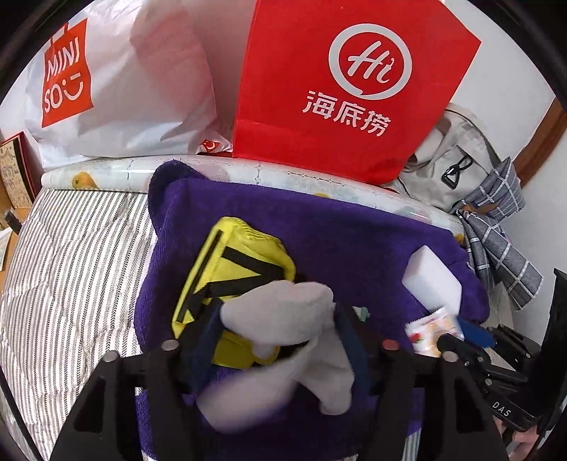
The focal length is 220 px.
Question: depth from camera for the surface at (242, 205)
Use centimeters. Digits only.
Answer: 17.6

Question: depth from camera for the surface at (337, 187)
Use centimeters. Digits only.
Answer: 20.1

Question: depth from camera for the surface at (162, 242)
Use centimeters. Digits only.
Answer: 13.5

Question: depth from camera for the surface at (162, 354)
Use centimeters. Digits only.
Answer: 6.7

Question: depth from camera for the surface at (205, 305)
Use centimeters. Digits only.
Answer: 13.0

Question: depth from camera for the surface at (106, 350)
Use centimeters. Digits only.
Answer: 11.4

